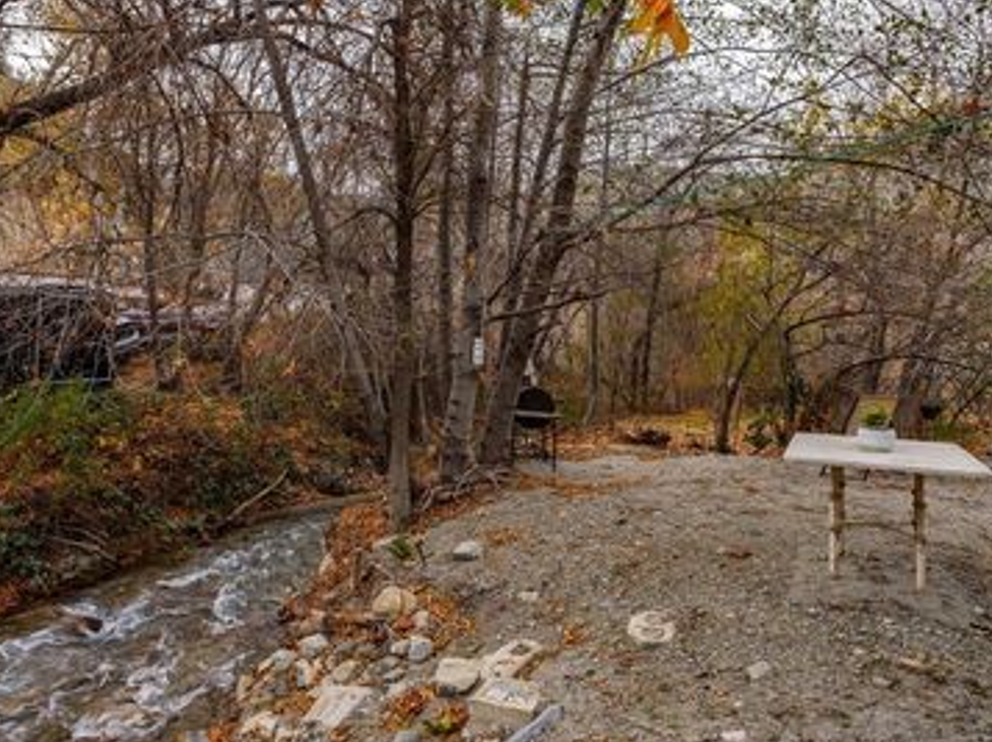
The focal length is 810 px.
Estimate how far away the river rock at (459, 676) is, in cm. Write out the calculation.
Opposite edges: (431, 676), (481, 676)
True size ≈ 22.1 cm
Apparent size = 481 - 431 = 50 px
Depth = focal length · true size / apparent size = 810 · 22.1 / 50 = 358.0 cm
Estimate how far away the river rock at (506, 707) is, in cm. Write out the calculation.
Opposite edges: (467, 700), (544, 700)
True size ≈ 30.8 cm
Apparent size = 544 - 467 = 77 px
Depth = focal length · true size / apparent size = 810 · 30.8 / 77 = 324.0 cm
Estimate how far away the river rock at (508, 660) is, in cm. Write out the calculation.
Opposite edges: (482, 677), (539, 643)
True size ≈ 30.2 cm
Apparent size = √((539 - 482)² + (677 - 643)²) = 66 px
Depth = focal length · true size / apparent size = 810 · 30.2 / 66 = 370.6 cm
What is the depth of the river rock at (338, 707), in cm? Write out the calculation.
Opposite edges: (304, 721), (373, 690)
True size ≈ 34.4 cm
Apparent size = √((373 - 304)² + (721 - 690)²) = 76 px
Depth = focal length · true size / apparent size = 810 · 34.4 / 76 = 366.6 cm
